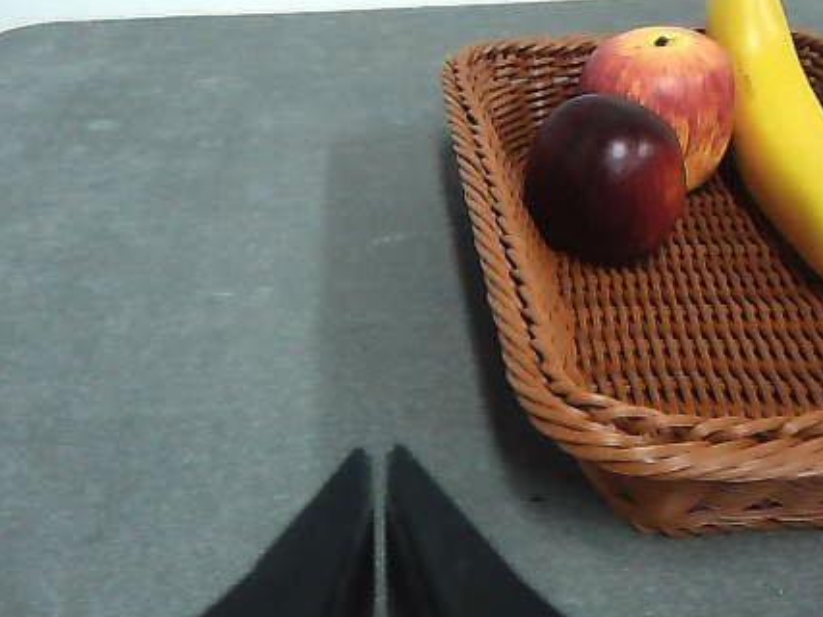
Horizontal centring requires the dark red fruit seen at <604, 174> to move toward the left.
the on-screen vertical direction for getting the wicker basket seen at <723, 392> to the red apple seen at <677, 70> is up
Toward the dark red fruit seen at <604, 174>, the red apple seen at <677, 70> must move in the image in this vertical direction: down.
